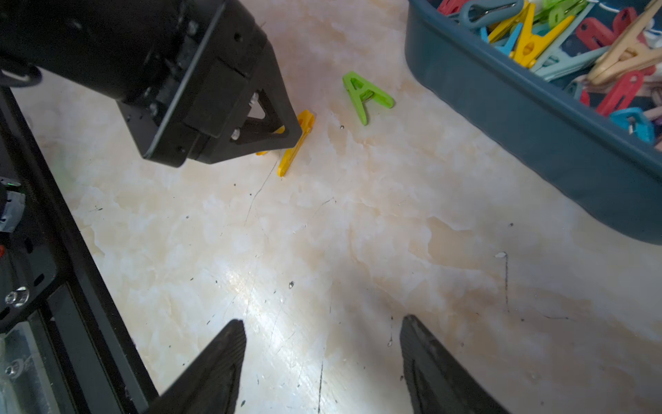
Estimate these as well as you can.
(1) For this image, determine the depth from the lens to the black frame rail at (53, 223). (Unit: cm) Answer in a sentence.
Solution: The depth is 22.1 centimetres.
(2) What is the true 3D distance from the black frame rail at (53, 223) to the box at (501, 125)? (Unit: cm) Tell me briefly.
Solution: Approximately 38.8 centimetres.
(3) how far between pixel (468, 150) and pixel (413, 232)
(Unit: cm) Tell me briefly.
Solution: Around 7.4 centimetres.
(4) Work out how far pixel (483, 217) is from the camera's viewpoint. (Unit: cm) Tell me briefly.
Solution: About 16.4 centimetres.
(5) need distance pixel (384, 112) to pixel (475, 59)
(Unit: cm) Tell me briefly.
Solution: approx 7.5 centimetres
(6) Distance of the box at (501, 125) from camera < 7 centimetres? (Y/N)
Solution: N
